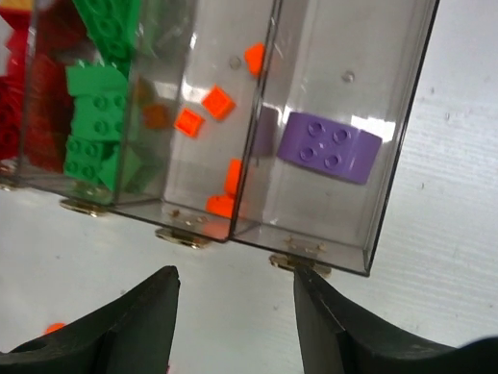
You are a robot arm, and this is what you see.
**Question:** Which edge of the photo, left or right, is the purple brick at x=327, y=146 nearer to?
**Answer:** right

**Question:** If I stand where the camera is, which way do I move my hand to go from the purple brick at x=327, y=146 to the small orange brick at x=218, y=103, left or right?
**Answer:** left

